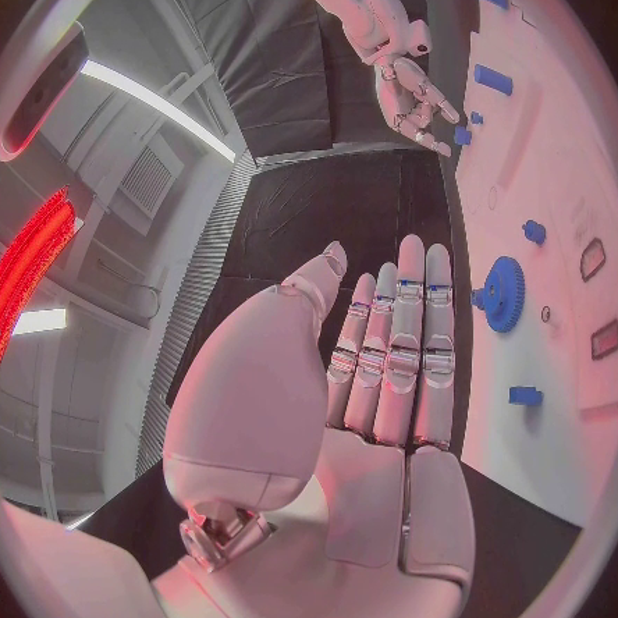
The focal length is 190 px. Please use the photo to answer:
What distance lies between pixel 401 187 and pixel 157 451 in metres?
1.913

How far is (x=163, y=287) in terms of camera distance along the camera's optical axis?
1.355 metres

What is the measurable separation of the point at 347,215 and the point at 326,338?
1.632 feet

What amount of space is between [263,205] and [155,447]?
59.29 inches

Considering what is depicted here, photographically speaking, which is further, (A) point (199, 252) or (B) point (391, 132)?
(A) point (199, 252)

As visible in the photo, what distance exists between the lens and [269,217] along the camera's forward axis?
3.530 feet

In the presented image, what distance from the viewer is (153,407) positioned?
3.224 ft

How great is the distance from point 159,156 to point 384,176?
85.33 inches

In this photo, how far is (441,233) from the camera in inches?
25.84

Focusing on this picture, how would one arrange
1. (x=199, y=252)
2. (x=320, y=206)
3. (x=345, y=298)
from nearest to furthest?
(x=345, y=298)
(x=320, y=206)
(x=199, y=252)

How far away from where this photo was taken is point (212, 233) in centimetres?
134.5

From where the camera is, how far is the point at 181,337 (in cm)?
110.7

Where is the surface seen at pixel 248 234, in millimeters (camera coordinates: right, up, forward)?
(-378, 377, 1109)

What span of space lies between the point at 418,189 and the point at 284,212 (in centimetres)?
72.6

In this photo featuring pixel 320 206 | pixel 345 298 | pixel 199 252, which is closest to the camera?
pixel 345 298

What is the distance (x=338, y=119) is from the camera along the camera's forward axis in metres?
0.967

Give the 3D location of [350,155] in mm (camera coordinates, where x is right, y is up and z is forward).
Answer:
(257, 768, 1013)

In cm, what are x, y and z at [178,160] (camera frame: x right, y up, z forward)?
(-147.7, 138.2, 160.2)

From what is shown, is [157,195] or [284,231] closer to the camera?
[284,231]

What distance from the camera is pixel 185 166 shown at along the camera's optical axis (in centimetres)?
173.6

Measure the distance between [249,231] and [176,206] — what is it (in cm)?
129.6

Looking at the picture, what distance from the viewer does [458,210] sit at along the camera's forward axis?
0.854ft
